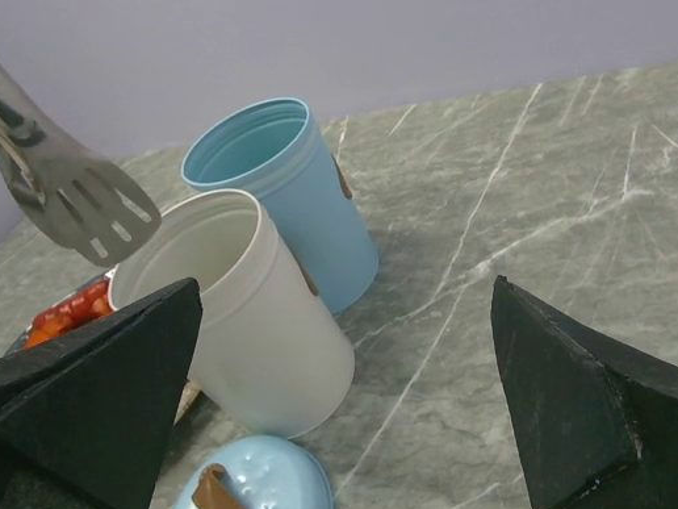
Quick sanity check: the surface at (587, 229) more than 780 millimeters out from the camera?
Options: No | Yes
No

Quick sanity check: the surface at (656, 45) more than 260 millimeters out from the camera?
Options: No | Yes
Yes

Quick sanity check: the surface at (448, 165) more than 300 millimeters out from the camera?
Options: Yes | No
Yes

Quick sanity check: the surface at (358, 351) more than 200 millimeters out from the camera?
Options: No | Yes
Yes

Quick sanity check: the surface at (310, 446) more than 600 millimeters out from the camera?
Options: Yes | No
No

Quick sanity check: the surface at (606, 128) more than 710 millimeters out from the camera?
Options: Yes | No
No

